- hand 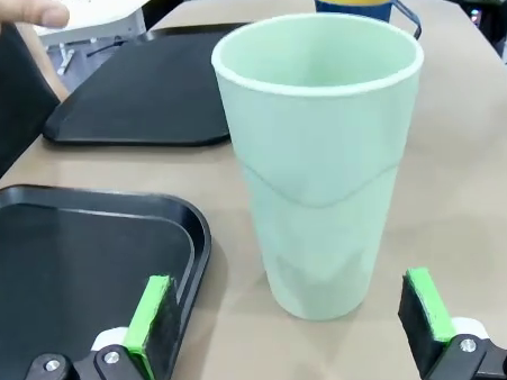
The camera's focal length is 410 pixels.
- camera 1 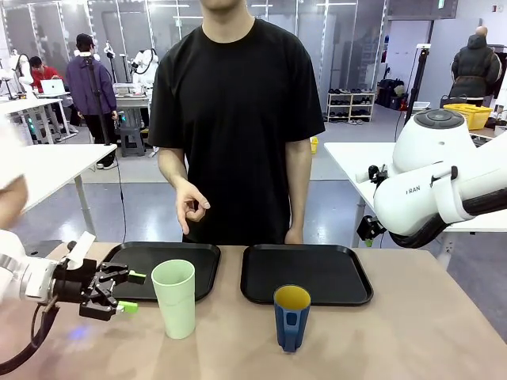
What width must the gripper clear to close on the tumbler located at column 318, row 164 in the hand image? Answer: Around 7.1 cm
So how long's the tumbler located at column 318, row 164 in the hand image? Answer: Around 14.6 cm
